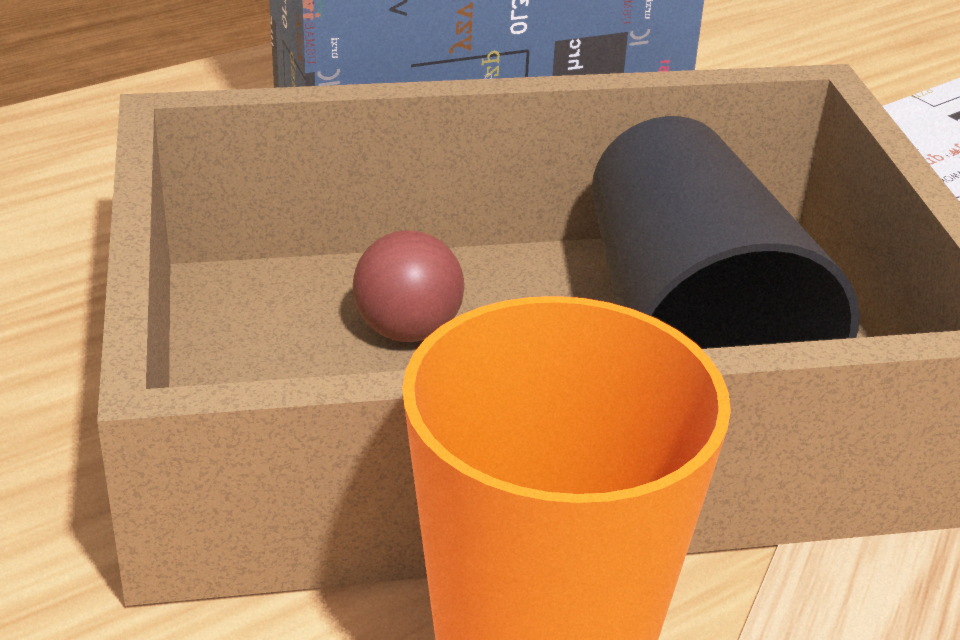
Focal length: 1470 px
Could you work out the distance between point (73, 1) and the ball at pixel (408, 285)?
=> Approx. 266.9 centimeters
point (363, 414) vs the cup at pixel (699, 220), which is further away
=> The cup at pixel (699, 220)
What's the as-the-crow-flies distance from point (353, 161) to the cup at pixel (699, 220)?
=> Approx. 15.7 centimeters
